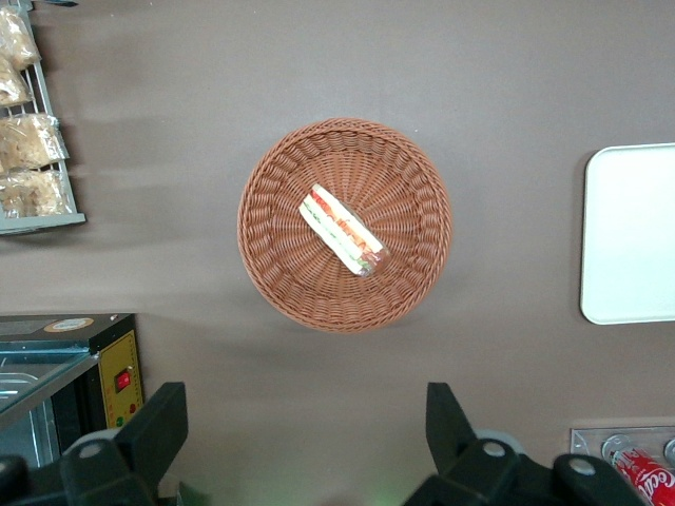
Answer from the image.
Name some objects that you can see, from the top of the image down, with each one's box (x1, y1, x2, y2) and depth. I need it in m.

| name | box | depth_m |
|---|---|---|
| gray wire rack | [0, 0, 85, 235] | 0.577 |
| packaged bread | [0, 113, 68, 171] | 0.565 |
| brown wicker basket | [237, 118, 451, 333] | 0.585 |
| white tray | [581, 143, 675, 325] | 0.608 |
| packaged bread | [0, 170, 73, 218] | 0.567 |
| packaged bread | [298, 184, 390, 277] | 0.519 |
| black yellow toaster oven | [0, 313, 143, 467] | 0.473 |
| red soda can | [602, 434, 675, 506] | 0.590 |

